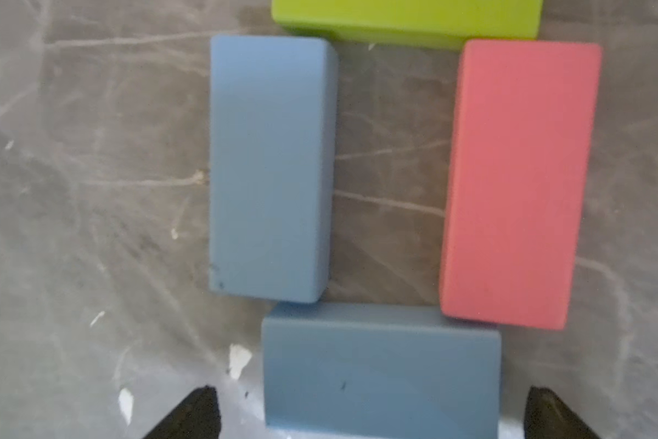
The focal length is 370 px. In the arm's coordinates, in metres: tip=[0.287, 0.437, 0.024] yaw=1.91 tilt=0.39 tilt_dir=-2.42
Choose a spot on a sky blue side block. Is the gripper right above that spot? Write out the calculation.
Sky blue side block: pixel (273, 77)
Going straight down, the gripper lands at: (365, 409)
Gap right in the image: about -0.021 m
Gap up in the image: about 0.078 m
Image right, in the arm's axes = (cos(yaw), sin(yaw)) = (cos(1.91), sin(1.91)) = (-0.333, 0.943)
Image up, in the arm's axes = (-sin(yaw), cos(yaw)) = (-0.943, -0.333)
Move = gap right * image right + gap up * image up = -0.021 * (-0.333, 0.943) + 0.078 * (-0.943, -0.333) = (-0.067, -0.046) m
Target = tip + move = (0.287, 0.437) + (-0.067, -0.046) = (0.220, 0.391) m
Length of the move = sqrt((-0.067)^2 + (-0.046)^2) = 0.081 m
Lined up (within 0.02 m)? 0.081 >= 0.02, so no
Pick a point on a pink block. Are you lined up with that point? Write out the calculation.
Pink block: pixel (526, 98)
Going straight down, the gripper lands at: (365, 409)
Gap right in the image: about 0.035 m
Gap up in the image: about 0.072 m
Image right, in the arm's axes = (cos(yaw), sin(yaw)) = (cos(1.91), sin(1.91)) = (-0.333, 0.943)
Image up, in the arm's axes = (-sin(yaw), cos(yaw)) = (-0.943, -0.333)
Move = gap right * image right + gap up * image up = 0.035 * (-0.333, 0.943) + 0.072 * (-0.943, -0.333) = (-0.080, 0.009) m
Target = tip + move = (0.287, 0.437) + (-0.080, 0.009) = (0.207, 0.446) m
Length of the move = sqrt((-0.080)^2 + 0.009^2) = 0.081 m
Lined up (within 0.02 m)? 0.081 >= 0.02, so no
